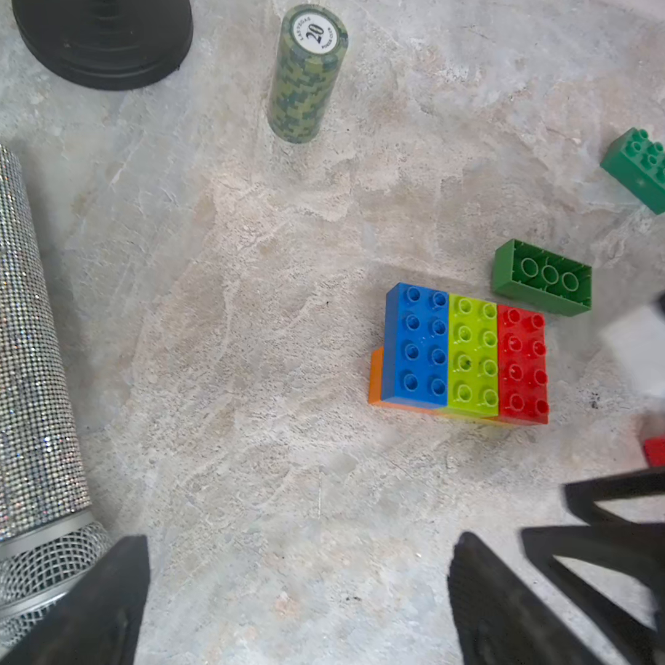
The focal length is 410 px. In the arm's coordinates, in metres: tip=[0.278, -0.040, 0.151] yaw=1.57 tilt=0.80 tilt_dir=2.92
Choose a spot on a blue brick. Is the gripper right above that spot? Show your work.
Blue brick: at (419, 346)
Where the gripper would land: (244, 494)
Gap right in the picture ≈ 0.090 m
Gap up in the picture ≈ 0.073 m
Picture right, in the arm's axes = (cos(yaw), sin(yaw)) = (cos(1.57), sin(1.57)) = (0.001, 1.000)
Picture up, in the arm's axes = (-sin(yaw), cos(yaw)) = (-1.000, 0.001)
Move = gap right × picture right + gap up × picture up = 0.090 × (0.001, 1.000) + 0.073 × (-1.000, 0.001) = (-0.073, 0.090) m
Goal = tip + move = (0.278, -0.040) + (-0.073, 0.090) = (0.205, 0.050) m
Distance to move = √((-0.073)² + 0.090²) = 0.116 m
Lined up (within 0.02 m)? 0.116 ≥ 0.02, so no
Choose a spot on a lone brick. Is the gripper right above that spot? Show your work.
Lone brick: at (646, 170)
Where the gripper would land: (244, 494)
Gap right in the picture ≈ 0.308 m
Gap up in the picture ≈ 0.221 m
Picture right, in the arm's axes = (cos(yaw), sin(yaw)) = (cos(1.57), sin(1.57)) = (0.001, 1.000)
Picture up, in the arm's axes = (-sin(yaw), cos(yaw)) = (-1.000, 0.001)
Move = gap right × picture right + gap up × picture up = 0.308 × (0.001, 1.000) + 0.221 × (-1.000, 0.001) = (-0.221, 0.308) m
Goal = tip + move = (0.278, -0.040) + (-0.221, 0.308) = (0.057, 0.268) m
Distance to move = √((-0.221)² + 0.308²) = 0.379 m
Lined up (within 0.02 m)? 0.379 ≥ 0.02, so no
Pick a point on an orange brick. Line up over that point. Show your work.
Orange brick: at (376, 377)
Where the gripper would land: (244, 494)
Gap right in the picture ≈ 0.075 m
Gap up in the picture ≈ 0.060 m
Picture right, in the arm's axes = (cos(yaw), sin(yaw)) = (cos(1.57), sin(1.57)) = (0.001, 1.000)
Picture up, in the arm's axes = (-sin(yaw), cos(yaw)) = (-1.000, 0.001)
Move = gap right × picture right + gap up × picture up = 0.075 × (0.001, 1.000) + 0.060 × (-1.000, 0.001) = (-0.060, 0.075) m
Goal = tip + move = (0.278, -0.040) + (-0.060, 0.075) = (0.218, 0.035) m
Distance to move = √((-0.060)² + 0.075²) = 0.096 m
Already lined up (within 0.02 m)? 0.096 ≥ 0.02, so no
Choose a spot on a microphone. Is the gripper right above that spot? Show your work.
Microphone: at (13, 335)
Where the gripper would land: (244, 494)
Gap right in the picture ≈ -0.112 m
Gap up in the picture ≈ 0.069 m
Picture right, in the arm's axes = (cos(yaw), sin(yaw)) = (cos(1.57), sin(1.57)) = (0.001, 1.000)
Picture up, in the arm's axes = (-sin(yaw), cos(yaw)) = (-1.000, 0.001)
Move = gap right × picture right + gap up × picture up = -0.112 × (0.001, 1.000) + 0.069 × (-1.000, 0.001) = (-0.069, -0.112) m
Goal = tip + move = (0.278, -0.040) + (-0.069, -0.112) = (0.209, -0.152) m
Distance to move = √((-0.069)² + (-0.112)²) = 0.132 m
Lined up (within 0.02 m)? 0.132 ≥ 0.02, so no
